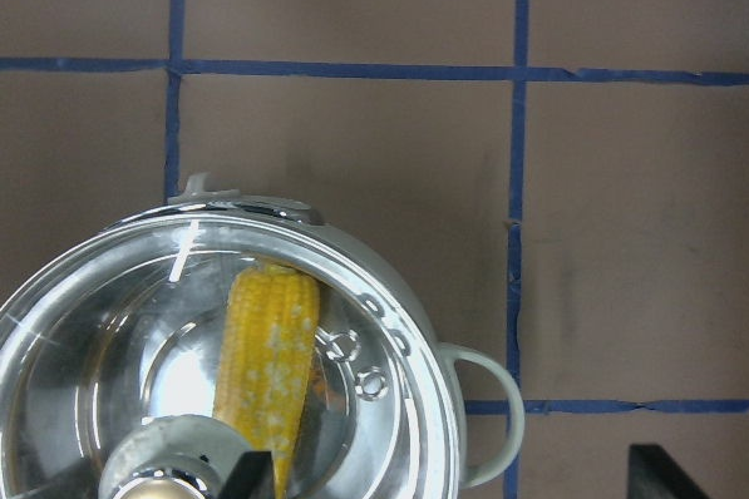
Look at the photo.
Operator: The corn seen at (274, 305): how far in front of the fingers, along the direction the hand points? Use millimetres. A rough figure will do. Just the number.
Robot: 157
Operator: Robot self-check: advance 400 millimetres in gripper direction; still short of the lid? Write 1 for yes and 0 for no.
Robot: 0
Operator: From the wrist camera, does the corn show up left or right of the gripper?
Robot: left
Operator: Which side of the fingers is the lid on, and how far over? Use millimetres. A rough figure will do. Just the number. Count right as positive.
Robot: -182
